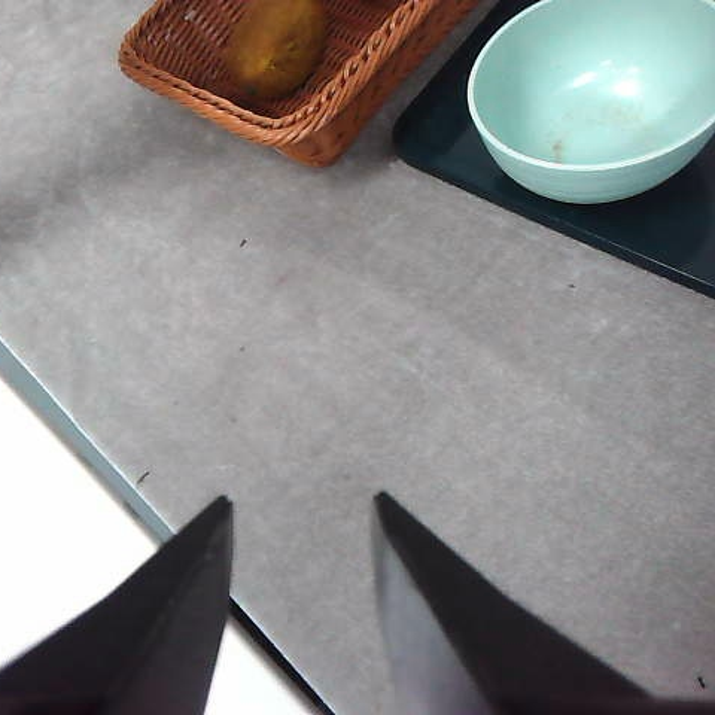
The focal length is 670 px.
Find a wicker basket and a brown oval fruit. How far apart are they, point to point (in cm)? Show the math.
Wicker basket: at (334, 112), depth: about 36.9 cm
Brown oval fruit: at (276, 43), depth: about 41.9 cm
Offset across the image: about 6.9 cm
Depth offset = 41.9 - 36.9 = 5.0 cm
Straight-line distance = sqrt(offset across the image^2 + depth offset^2) = sqrt(6.9^2 + 5.0^2) = 8.5 cm
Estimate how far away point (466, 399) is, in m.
0.330
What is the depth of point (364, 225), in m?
0.399
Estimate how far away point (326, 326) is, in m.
0.376
